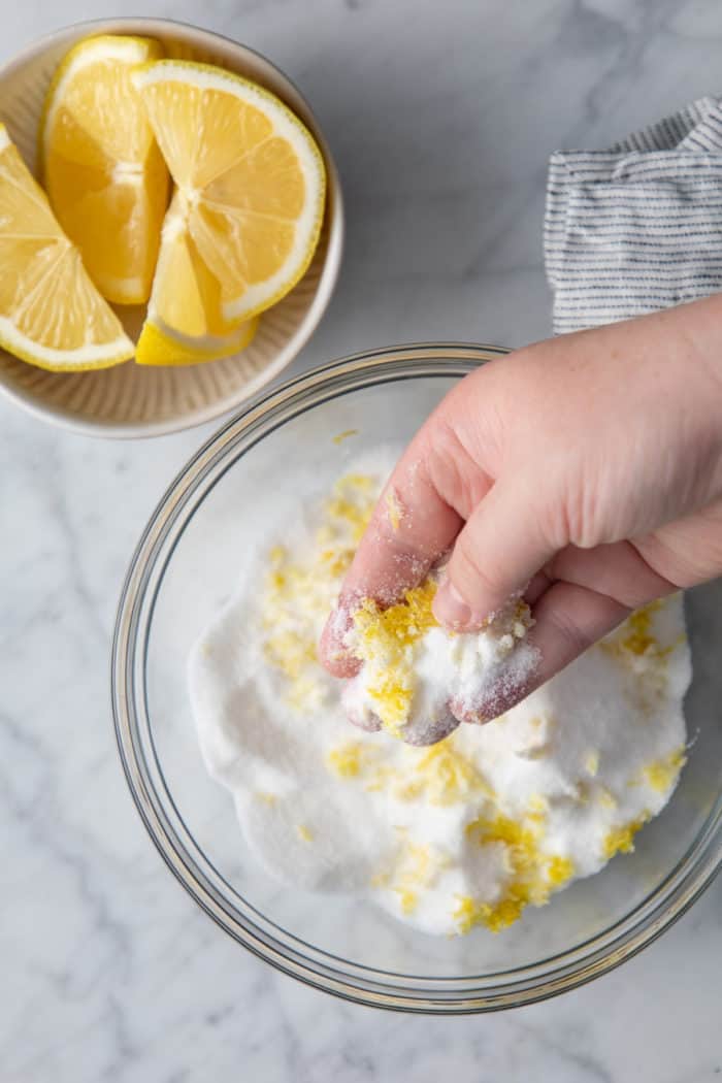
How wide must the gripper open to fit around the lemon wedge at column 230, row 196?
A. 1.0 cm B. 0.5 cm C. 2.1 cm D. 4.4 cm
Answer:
D. 4.4 cm
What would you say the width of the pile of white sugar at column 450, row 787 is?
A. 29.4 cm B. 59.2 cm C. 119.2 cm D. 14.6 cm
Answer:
D. 14.6 cm
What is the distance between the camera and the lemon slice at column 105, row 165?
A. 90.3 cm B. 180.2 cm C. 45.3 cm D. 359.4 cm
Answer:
C. 45.3 cm
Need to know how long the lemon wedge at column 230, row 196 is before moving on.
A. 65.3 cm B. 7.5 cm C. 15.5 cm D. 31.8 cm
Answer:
B. 7.5 cm
